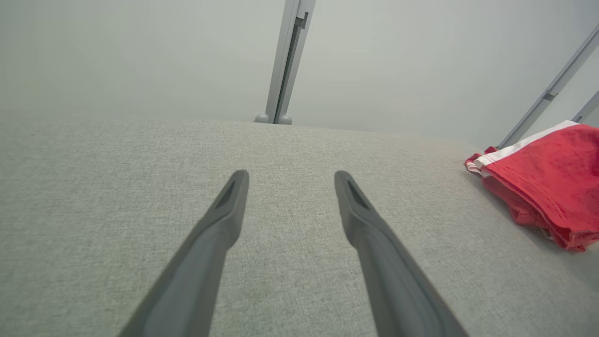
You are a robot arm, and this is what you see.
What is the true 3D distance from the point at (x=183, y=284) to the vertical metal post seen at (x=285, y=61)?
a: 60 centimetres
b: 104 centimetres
a: 60 centimetres
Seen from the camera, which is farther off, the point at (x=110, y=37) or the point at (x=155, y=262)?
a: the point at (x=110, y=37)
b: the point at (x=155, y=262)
a: the point at (x=110, y=37)
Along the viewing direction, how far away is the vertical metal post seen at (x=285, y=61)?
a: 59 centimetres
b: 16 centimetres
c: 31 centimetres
a: 59 centimetres
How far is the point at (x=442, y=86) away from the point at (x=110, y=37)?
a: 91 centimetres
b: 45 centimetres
a: 91 centimetres
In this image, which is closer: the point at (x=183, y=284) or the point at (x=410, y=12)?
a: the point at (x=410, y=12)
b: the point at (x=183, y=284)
b: the point at (x=183, y=284)
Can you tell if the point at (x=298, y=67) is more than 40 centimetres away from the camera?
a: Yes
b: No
a: Yes
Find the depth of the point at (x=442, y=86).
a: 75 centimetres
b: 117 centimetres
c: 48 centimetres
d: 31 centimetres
a: 75 centimetres
